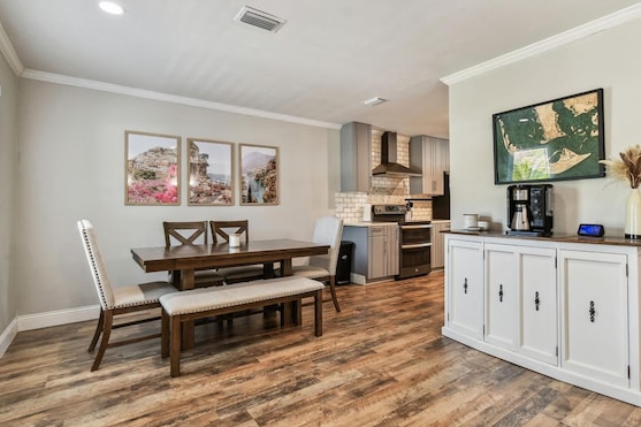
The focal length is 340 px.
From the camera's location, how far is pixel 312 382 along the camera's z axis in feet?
7.56

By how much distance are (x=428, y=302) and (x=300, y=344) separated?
1985mm

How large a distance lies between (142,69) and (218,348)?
275 cm

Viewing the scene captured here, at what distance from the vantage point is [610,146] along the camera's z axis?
7.90ft

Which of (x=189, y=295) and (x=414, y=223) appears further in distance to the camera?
(x=414, y=223)

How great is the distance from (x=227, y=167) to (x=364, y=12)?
2849mm

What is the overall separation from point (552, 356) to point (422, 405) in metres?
1.08

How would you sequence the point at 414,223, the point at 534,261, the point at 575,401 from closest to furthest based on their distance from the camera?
1. the point at 575,401
2. the point at 534,261
3. the point at 414,223

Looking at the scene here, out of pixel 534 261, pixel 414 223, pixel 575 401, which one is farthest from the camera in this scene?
pixel 414 223

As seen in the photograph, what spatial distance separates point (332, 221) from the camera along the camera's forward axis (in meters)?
4.02

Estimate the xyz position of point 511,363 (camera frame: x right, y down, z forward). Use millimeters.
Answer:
(1463, 1141, 2562)

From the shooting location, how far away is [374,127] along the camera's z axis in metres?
5.75

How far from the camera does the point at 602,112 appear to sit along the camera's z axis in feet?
7.93

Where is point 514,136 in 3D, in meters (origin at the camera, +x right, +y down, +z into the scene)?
(1.73, -0.69, 2.92)

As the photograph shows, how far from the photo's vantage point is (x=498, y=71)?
3.04 m

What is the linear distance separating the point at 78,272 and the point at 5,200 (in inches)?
40.2

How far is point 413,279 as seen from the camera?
5547 millimetres

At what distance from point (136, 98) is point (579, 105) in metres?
4.41

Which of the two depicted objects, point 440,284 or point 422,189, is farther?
point 422,189

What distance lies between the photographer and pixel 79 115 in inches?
143

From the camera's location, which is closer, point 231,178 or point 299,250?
point 299,250

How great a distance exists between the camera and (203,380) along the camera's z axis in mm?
2360

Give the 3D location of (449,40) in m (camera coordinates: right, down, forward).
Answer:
(1.05, -1.41, 2.66)
